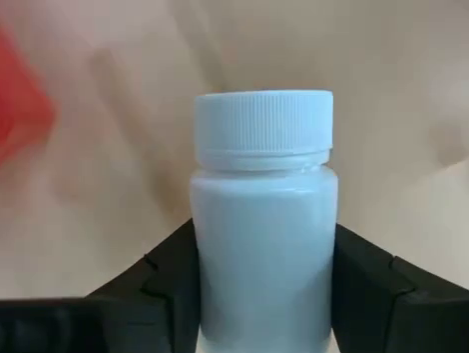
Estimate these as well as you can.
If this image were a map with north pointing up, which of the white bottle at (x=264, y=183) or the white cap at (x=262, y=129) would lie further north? The white cap.
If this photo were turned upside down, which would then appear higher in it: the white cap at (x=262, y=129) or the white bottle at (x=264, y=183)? The white bottle.
